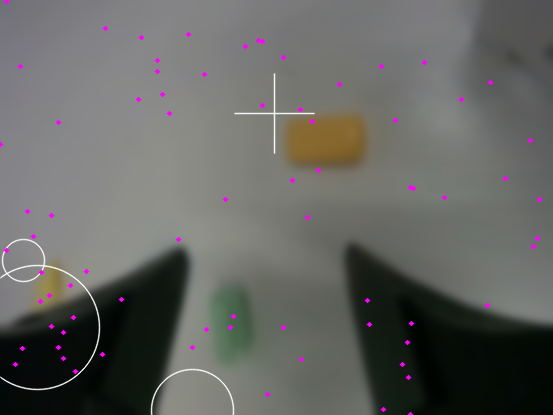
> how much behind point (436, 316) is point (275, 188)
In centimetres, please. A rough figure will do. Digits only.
13
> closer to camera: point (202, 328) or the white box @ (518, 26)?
white box @ (518, 26)
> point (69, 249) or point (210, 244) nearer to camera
point (210, 244)
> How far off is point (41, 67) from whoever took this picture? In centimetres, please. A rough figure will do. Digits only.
28
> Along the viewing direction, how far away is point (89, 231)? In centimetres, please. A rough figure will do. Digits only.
28
